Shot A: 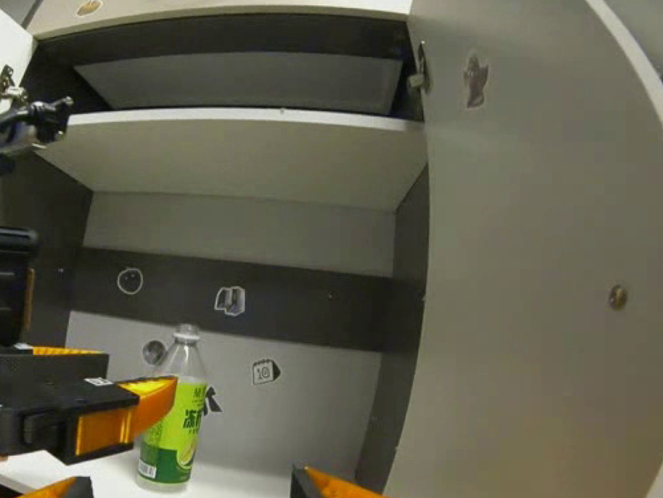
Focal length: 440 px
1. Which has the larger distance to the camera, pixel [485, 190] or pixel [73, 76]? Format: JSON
{"estimate": "pixel [73, 76]"}
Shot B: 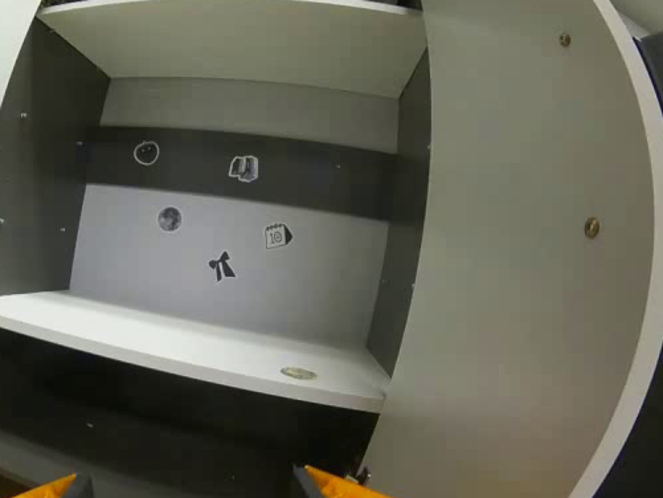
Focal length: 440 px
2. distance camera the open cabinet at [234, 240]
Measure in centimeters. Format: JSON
{"estimate_cm": 60.8}
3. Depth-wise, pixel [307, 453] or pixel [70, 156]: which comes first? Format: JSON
{"estimate": "pixel [70, 156]"}
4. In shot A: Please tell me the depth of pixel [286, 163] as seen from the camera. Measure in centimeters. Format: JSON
{"estimate_cm": 49.5}
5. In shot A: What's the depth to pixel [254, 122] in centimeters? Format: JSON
{"estimate_cm": 40.1}
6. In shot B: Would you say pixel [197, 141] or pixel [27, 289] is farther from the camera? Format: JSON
{"estimate": "pixel [197, 141]"}
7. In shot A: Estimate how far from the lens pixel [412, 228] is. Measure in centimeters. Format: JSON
{"estimate_cm": 49.9}
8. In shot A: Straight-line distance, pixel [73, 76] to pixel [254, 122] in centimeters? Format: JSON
{"estimate_cm": 36.1}
